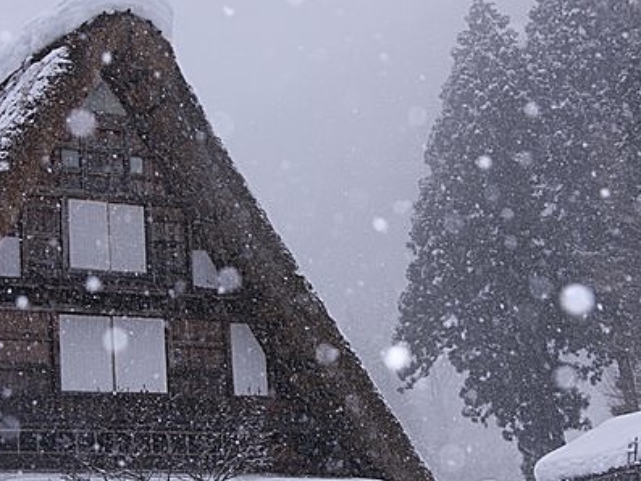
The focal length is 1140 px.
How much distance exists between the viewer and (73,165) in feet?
39.6

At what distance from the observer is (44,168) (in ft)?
38.6

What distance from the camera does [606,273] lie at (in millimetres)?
22523

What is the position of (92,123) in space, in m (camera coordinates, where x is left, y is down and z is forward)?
(2.47, -1.27, 12.31)

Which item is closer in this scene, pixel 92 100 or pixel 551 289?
pixel 92 100

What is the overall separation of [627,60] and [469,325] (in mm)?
6191

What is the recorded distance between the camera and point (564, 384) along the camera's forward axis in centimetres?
2223

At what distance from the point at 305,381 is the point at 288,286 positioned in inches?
42.7

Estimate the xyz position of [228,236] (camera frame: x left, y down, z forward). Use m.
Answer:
(1.01, -0.04, 12.48)

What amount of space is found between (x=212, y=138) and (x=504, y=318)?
473 inches

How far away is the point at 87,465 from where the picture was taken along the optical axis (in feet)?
32.9

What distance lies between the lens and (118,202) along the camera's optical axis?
12146 millimetres

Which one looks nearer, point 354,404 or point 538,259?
point 354,404

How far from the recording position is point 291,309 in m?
12.1

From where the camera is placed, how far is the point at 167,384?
11874 mm

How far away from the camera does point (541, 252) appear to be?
2330 cm

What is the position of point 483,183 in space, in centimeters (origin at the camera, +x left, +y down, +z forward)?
(-346, -122, 2422)

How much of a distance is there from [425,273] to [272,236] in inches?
500

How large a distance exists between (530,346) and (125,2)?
13.2 meters

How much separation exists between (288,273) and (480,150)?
42.7 feet

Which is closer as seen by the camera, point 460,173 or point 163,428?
point 163,428
